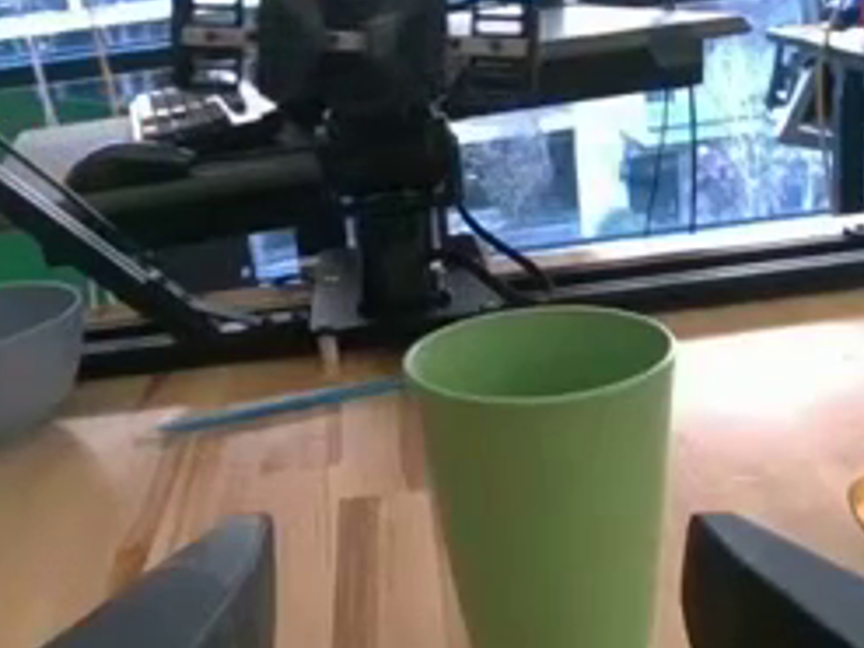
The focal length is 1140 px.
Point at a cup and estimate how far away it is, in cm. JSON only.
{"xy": [533, 558], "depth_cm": 34.4}
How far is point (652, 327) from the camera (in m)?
0.365
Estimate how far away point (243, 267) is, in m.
1.085
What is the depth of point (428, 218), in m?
0.748
